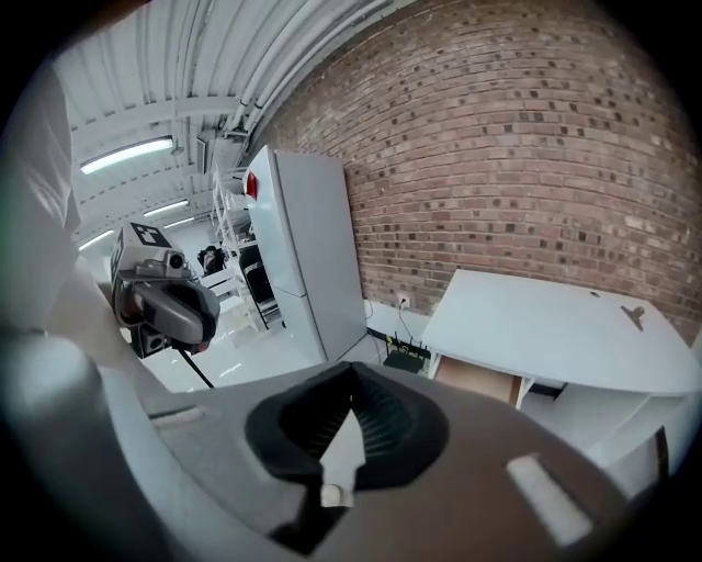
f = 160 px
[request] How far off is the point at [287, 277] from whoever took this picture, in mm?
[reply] It's roughly 991mm from the lens.
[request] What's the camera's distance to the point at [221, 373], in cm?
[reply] Approximately 130.6cm.
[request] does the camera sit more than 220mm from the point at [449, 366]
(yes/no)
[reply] Yes
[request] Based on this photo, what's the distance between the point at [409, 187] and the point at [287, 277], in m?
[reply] Approximately 0.914m.
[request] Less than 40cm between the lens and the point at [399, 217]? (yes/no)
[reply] No
